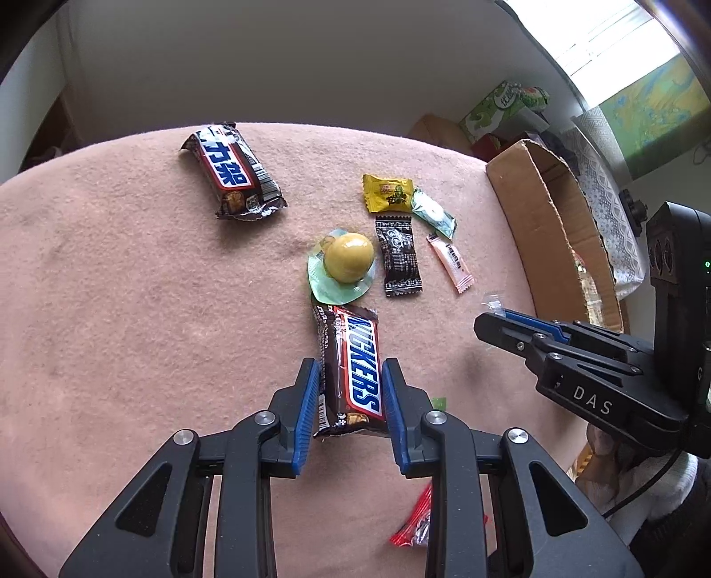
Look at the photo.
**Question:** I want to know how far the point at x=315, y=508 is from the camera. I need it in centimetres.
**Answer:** Around 11.9 centimetres.

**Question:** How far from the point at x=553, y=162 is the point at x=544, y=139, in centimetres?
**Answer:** Around 66.4 centimetres.

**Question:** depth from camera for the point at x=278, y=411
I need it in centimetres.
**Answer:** Around 8.3 centimetres.

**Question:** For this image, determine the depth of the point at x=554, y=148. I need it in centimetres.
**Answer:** Around 69.1 centimetres.

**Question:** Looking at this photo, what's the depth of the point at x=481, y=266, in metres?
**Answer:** Around 0.213 metres.

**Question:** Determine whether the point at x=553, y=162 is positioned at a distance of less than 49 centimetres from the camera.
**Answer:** Yes.

